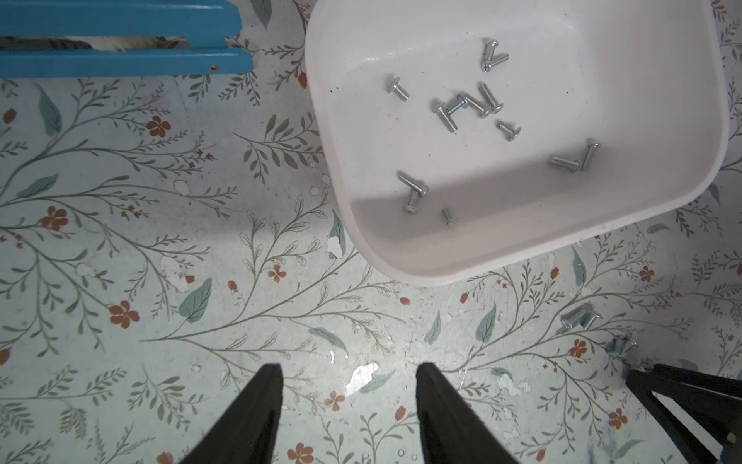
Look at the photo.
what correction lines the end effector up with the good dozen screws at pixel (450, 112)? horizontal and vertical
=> 7.3 cm right, 7.4 cm up
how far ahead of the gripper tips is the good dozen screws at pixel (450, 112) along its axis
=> 15.4 cm
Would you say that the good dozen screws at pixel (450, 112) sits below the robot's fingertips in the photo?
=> no
